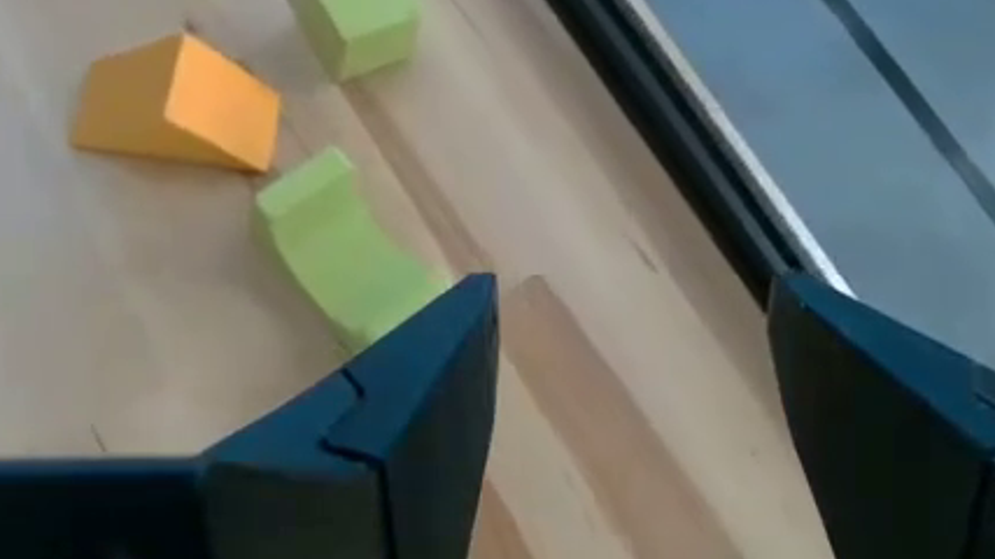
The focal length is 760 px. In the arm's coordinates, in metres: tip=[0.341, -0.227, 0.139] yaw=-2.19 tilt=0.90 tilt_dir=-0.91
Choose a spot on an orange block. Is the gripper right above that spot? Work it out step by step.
Orange block: at (175, 103)
Going straight down, the gripper lands at: (440, 446)
Error right in the image ≈ -0.091 m
Error up in the image ≈ 0.085 m
Image right, in the arm's axes = (cos(yaw), sin(yaw)) = (cos(-2.19), sin(-2.19)) = (-0.580, -0.814)
Image up, in the arm's axes = (-sin(yaw), cos(yaw)) = (0.814, -0.580)
Move = error right * image right + error up * image up = -0.091 * (-0.580, -0.814) + 0.085 * (0.814, -0.580) = (0.122, 0.025) m
Target = tip + move = (0.341, -0.227) + (0.122, 0.025) = (0.463, -0.202) m
Distance to move = sqrt(0.122^2 + 0.025^2) = 0.125 m
Lined up (within 0.02 m)? 0.125 >= 0.02, so no
